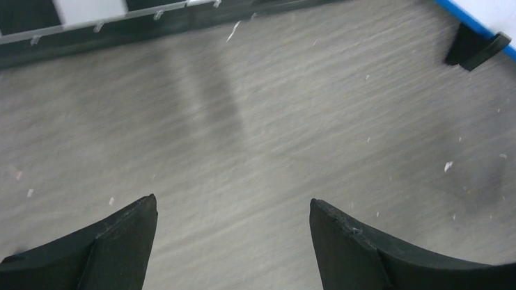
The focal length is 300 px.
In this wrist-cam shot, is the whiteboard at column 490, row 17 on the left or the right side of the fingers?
Right
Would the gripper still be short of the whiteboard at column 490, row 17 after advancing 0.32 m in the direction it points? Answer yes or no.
No
